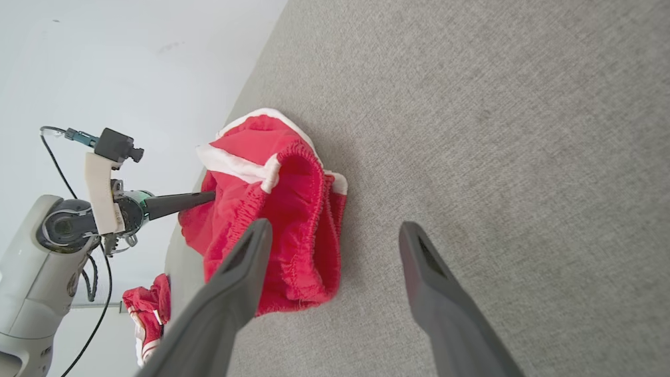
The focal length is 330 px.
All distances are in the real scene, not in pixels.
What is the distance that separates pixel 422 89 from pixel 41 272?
16.63 inches

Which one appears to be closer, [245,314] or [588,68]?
[245,314]

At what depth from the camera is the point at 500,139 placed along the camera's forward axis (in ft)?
0.427

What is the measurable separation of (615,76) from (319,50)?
202mm

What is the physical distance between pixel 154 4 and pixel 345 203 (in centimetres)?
51.0

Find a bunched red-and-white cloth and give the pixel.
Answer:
(146, 314)

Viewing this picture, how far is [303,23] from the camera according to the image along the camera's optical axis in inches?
11.78

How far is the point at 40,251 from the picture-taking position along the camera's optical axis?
13.22 inches

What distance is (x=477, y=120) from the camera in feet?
0.457

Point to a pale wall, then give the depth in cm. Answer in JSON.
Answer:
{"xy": [48, 24], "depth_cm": 48.7}

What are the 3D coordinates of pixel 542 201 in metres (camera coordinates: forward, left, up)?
(0.116, -0.074, -0.005)

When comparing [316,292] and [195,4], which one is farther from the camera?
[195,4]

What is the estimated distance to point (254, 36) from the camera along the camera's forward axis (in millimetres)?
580

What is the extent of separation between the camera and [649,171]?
91 mm

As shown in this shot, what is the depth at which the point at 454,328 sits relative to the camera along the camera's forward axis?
7.0 centimetres

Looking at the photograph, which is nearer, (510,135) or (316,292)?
(510,135)

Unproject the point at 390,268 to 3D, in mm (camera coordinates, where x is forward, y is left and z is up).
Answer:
(170, -28, -42)

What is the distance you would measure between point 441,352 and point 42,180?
979 mm

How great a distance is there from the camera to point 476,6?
0.147m
